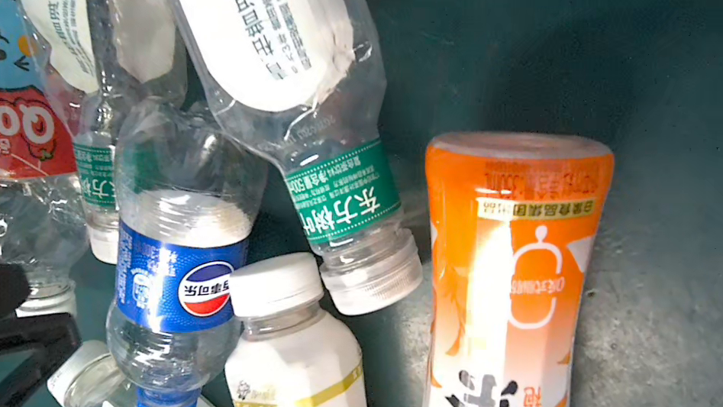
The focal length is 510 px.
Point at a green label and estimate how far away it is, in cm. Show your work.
Location: (345, 194)
Opposite edges: (298, 212), (391, 176)
Size in the image = √((391 − 298)² + (212 − 176)²) = 100 px
True size ≈ 3.8 cm
Distance = focal length × true size ÷ size in the image = 510 × 3.8 ÷ 100 = 19.4 cm
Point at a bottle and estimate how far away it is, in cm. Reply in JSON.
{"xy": [294, 366], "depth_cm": 21.4}
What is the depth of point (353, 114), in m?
0.186
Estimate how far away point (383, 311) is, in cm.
24.6
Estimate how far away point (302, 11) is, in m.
0.157
